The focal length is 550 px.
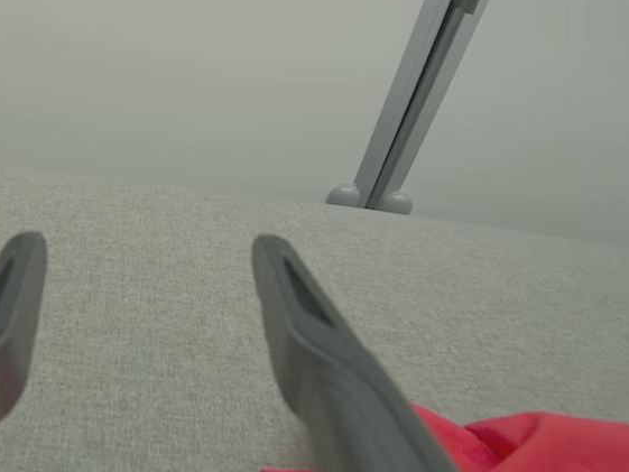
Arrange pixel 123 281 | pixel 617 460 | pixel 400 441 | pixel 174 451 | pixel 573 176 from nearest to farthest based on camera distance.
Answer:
pixel 400 441 < pixel 174 451 < pixel 617 460 < pixel 123 281 < pixel 573 176

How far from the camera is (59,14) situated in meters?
0.544

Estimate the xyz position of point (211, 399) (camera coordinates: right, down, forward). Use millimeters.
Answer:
(-42, 68, 227)

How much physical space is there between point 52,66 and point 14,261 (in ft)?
1.906

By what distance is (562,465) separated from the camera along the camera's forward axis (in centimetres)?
21.7

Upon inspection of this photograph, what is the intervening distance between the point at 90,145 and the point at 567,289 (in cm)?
50.8

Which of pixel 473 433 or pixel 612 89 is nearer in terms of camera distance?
pixel 473 433

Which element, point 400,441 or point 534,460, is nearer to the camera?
point 400,441

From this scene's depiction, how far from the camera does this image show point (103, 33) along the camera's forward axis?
0.566m

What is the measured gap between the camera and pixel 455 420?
260mm

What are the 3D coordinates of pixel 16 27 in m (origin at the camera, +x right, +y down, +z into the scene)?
(-0.322, -0.232, 0.541)

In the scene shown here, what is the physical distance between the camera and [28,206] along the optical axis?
0.308m

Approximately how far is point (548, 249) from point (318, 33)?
0.331 m

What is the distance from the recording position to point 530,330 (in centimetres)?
33.9

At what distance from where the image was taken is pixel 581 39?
69.6 cm

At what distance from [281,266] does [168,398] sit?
5.79 inches

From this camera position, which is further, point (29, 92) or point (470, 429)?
point (29, 92)

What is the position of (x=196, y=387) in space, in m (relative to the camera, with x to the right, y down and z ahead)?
(-0.049, 0.064, 0.229)

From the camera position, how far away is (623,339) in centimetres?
35.8

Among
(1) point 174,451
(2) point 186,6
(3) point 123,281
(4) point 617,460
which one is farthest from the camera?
(2) point 186,6

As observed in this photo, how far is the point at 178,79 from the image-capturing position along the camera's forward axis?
61.4 centimetres

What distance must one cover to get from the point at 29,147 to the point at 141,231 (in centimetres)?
40.0

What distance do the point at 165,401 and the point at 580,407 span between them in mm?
194
